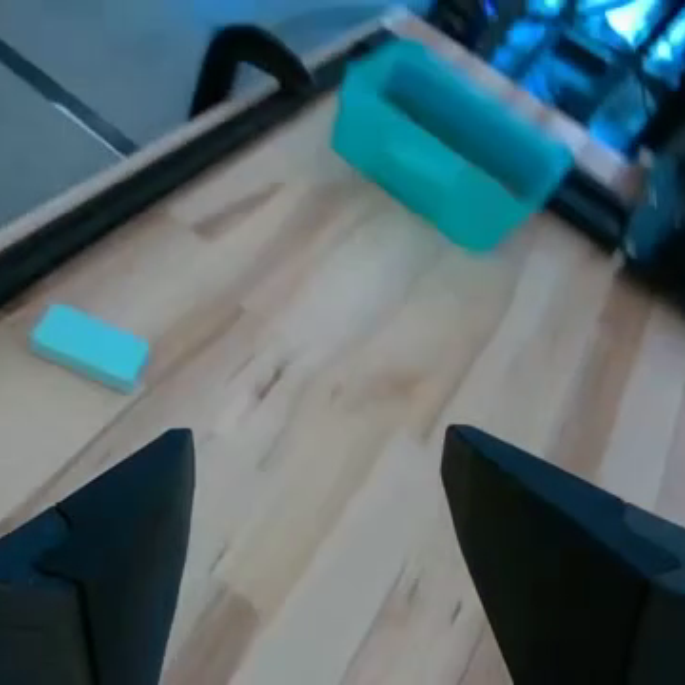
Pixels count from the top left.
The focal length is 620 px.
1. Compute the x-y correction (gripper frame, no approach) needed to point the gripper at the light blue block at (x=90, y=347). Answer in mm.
left by 106 mm / down by 61 mm
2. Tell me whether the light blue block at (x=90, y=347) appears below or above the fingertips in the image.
above
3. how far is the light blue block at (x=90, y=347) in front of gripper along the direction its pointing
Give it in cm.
around 22.8 cm
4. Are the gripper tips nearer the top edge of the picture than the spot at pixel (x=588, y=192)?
no
